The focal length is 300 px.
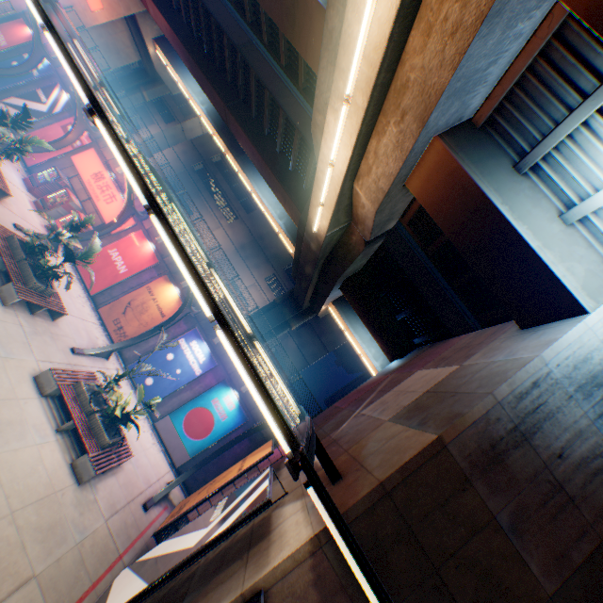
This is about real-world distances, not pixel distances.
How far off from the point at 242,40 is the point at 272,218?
38.6 feet

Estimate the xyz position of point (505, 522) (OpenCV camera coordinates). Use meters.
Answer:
(3.88, 4.21, 5.74)

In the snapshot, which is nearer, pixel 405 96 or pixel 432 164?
pixel 405 96

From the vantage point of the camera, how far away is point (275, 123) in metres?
20.1

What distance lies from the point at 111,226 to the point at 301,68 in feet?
44.4

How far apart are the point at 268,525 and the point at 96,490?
6841mm

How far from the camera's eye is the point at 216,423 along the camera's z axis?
16625 millimetres

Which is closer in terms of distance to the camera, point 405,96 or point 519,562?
point 519,562

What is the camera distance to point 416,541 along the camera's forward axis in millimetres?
5539

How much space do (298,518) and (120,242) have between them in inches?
747

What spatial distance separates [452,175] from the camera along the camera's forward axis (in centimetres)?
845

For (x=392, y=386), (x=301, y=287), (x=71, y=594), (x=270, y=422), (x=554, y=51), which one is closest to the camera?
(x=270, y=422)

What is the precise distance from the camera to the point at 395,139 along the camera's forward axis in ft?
27.8

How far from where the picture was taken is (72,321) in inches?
578

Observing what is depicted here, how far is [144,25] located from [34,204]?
2330cm

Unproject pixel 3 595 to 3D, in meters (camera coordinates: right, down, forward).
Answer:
(-6.03, 5.96, 6.10)

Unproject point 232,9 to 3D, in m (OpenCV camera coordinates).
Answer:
(-4.55, -19.18, 19.83)

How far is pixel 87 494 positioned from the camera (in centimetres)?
959

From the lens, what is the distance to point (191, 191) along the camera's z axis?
44.3m

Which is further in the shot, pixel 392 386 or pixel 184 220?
pixel 392 386

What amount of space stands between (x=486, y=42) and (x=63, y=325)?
17623mm

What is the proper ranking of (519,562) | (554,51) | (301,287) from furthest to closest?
(301,287), (554,51), (519,562)

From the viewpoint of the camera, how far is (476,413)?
6266 millimetres
